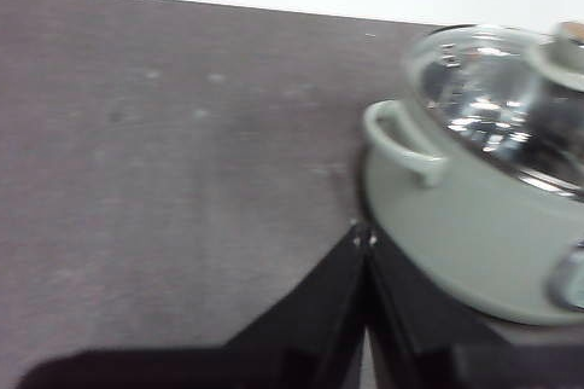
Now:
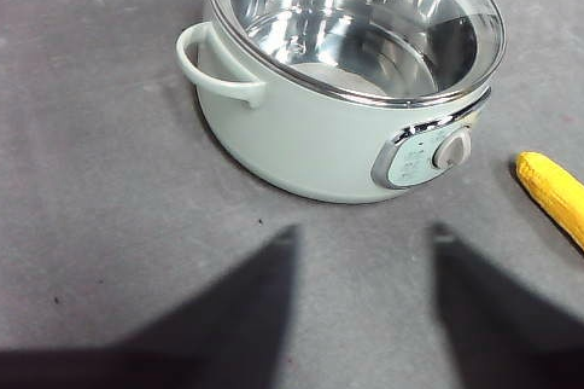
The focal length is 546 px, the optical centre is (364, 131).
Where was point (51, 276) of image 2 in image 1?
[198, 324]
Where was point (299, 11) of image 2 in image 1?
[475, 121]
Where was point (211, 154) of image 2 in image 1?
hidden
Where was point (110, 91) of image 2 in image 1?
[283, 167]
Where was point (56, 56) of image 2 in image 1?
[243, 131]
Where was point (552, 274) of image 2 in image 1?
out of view
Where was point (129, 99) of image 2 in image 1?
[299, 177]
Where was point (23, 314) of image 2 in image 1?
hidden
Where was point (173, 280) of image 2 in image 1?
hidden
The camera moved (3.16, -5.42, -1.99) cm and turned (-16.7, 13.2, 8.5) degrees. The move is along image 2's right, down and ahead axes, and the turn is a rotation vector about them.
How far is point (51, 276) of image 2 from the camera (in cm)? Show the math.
In image 1: (198, 324)
Lens distortion: small
With the camera's turn undone = (198, 324) rotated by (16.7, -13.2, -8.5) degrees = (85, 199)
Shift in y = 199 - 276 = -77 px
Pixels from centre = 199 - 131 = 68 px
Depth = (focal length * move down - pixels from centre * move ahead) / shift = (546 * (-5.42) - 68 * (-1.99)) / (-77) = (-2959.32 - (-135.32)) / (-77) = -2824 / (-77) = 36.7 cm
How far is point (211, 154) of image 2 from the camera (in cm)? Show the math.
In image 1: hidden, so can't triangulate
Estimated depth ~ 46.8 cm
